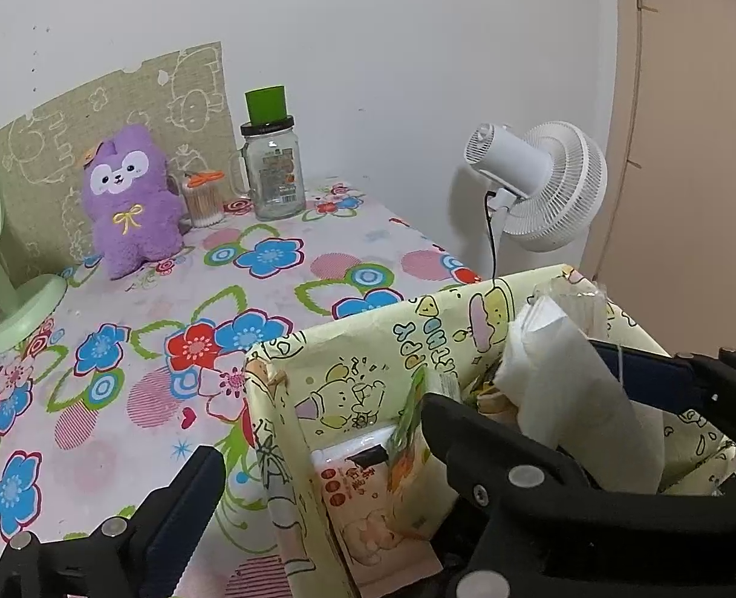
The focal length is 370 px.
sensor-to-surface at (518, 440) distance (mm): 73
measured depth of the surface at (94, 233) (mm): 402
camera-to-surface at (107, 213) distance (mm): 396
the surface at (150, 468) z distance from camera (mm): 208
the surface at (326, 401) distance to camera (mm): 185
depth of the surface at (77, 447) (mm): 216
